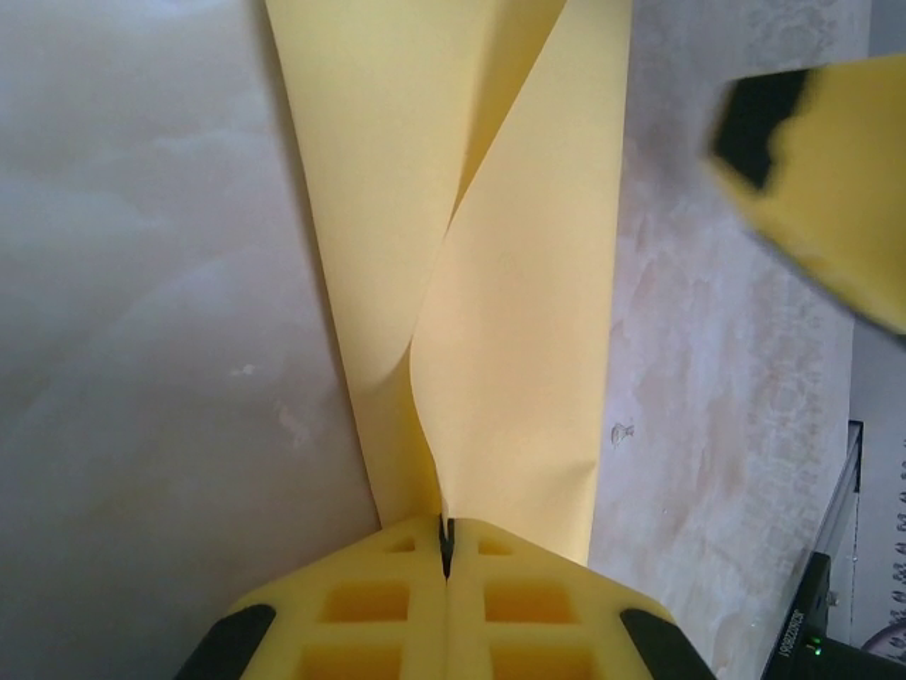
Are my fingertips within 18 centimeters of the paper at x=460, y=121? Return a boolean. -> True
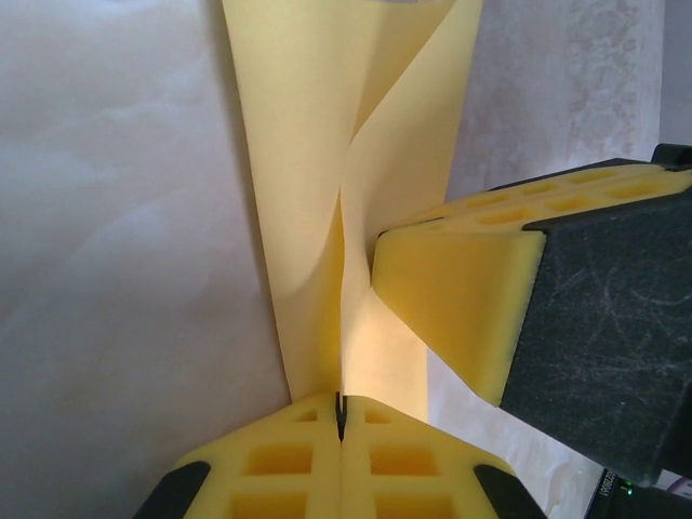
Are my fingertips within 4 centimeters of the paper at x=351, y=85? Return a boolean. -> False
